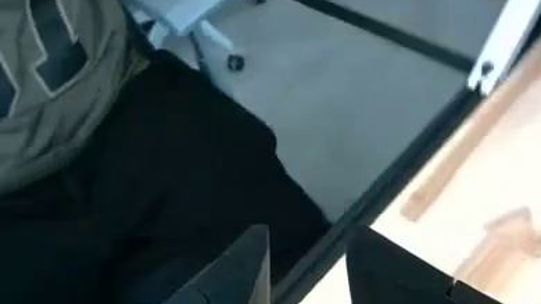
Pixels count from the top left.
point column 357, row 13 to the person at column 2, row 50 dist (centimeters): 139
the person at column 2, row 50 camera range (centimeters): 56
point column 257, row 254 distance from viewpoint (centimeters): 9
point column 239, row 61 z-depth (centimeters): 169
point column 114, row 106 distance from viewpoint (centimeters): 66
farther of point column 462, row 190 and point column 211, row 206: point column 211, row 206
point column 357, row 13 distance to camera (centimeters): 171
point column 445, row 167 distance to camera (centimeters): 33
